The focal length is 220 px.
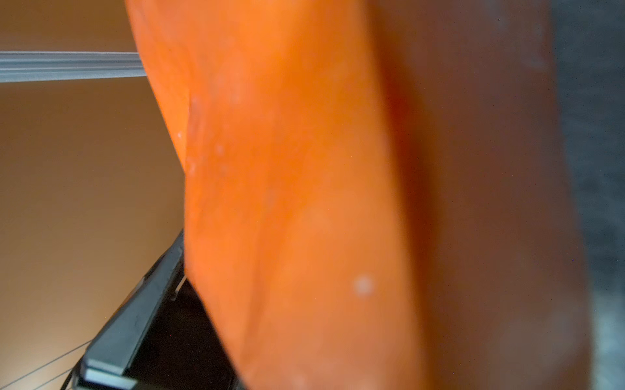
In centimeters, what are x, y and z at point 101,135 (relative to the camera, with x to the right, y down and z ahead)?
(-53.3, -12.9, 57.2)

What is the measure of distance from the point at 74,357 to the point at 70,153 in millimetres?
454

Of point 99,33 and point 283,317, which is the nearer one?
point 283,317

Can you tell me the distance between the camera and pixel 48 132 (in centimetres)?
52.4

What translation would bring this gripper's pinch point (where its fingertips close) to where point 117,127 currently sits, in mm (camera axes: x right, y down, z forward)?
(-508, -203, 496)

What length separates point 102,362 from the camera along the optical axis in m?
0.103

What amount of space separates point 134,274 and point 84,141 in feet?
1.127

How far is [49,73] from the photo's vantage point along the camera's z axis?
533 millimetres

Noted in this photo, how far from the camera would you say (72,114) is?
0.550 meters

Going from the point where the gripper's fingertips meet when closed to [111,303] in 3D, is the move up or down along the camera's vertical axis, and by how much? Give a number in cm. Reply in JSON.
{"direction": "down", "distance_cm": 22.1}

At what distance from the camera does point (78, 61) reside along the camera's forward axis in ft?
1.813

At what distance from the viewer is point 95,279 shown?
0.540 metres

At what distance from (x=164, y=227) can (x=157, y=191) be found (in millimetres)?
99

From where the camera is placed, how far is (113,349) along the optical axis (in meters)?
0.103

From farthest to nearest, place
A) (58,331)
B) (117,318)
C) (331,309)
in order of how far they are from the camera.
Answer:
(58,331) → (117,318) → (331,309)

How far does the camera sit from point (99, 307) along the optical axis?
0.539m

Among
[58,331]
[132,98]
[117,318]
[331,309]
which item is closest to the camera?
[331,309]

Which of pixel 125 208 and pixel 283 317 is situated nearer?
pixel 283 317

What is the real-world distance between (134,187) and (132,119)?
0.178 metres

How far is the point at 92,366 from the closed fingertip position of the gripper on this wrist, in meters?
0.104

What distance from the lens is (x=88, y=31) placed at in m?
0.502

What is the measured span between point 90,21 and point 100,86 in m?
0.156

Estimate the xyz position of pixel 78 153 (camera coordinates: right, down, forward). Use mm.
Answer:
(-567, -82, 546)

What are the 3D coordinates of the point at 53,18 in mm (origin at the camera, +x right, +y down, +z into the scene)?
(-518, -328, 449)

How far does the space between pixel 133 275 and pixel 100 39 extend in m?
0.559

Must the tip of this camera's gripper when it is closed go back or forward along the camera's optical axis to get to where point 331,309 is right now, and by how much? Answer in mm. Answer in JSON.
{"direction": "back", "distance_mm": 47}

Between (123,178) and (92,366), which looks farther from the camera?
(123,178)
